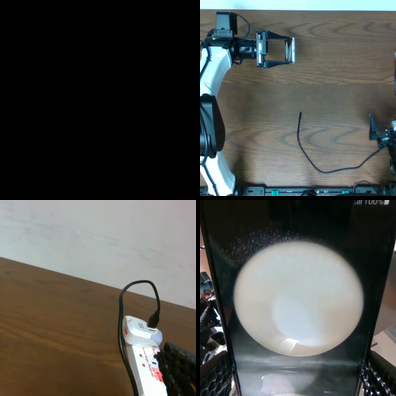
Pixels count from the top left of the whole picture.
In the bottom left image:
Distance between the white wall at (113,238) and the surface at (50,364) please
Answer:
0.426 metres
what is distance of the white wall at (113,238) to the camera
Answer:
0.563 metres
Looking at this photo, is the surface at (66,372) or the surface at (45,314) farther from where the picture was taken?
Answer:
the surface at (45,314)
Range to the surface at (32,278)?
Answer:
0.514 metres
The surface at (162,245) — depth?
Answer:
0.576 metres
Is the gap between the camera and the surface at (50,364) smaller than 0.4 metres?
Answer:
yep
